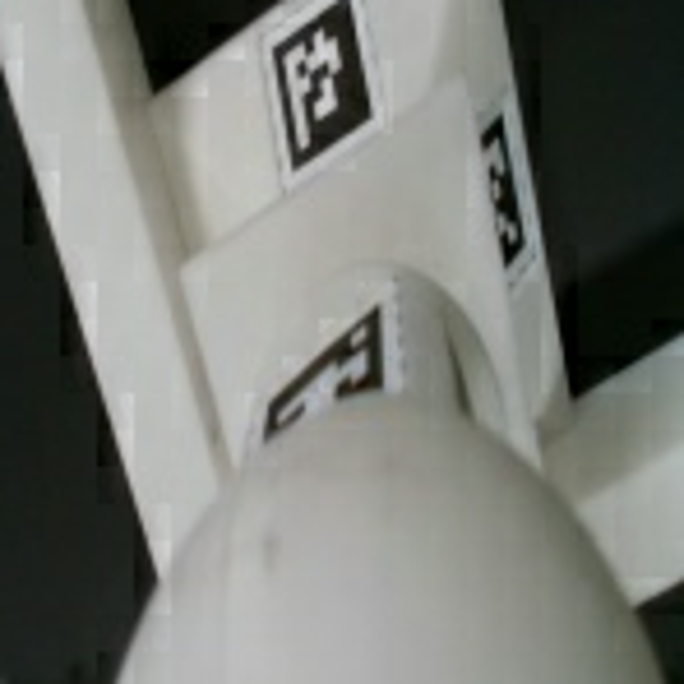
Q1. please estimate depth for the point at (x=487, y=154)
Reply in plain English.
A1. The point at (x=487, y=154) is at a depth of 18 cm.

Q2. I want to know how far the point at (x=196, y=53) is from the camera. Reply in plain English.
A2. The depth of the point at (x=196, y=53) is 19 cm.

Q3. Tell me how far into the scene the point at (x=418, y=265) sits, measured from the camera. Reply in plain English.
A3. From the lens, the point at (x=418, y=265) is about 14 cm away.

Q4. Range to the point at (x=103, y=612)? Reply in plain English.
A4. The point at (x=103, y=612) is at a depth of 22 cm.

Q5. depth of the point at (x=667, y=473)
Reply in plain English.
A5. The point at (x=667, y=473) has a depth from the camera of 18 cm.

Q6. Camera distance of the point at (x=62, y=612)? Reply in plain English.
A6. In this image, the depth of the point at (x=62, y=612) is roughly 22 cm.

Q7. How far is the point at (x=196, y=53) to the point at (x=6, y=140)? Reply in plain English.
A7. The point at (x=6, y=140) lies at a distance from the point at (x=196, y=53) of about 5 cm.

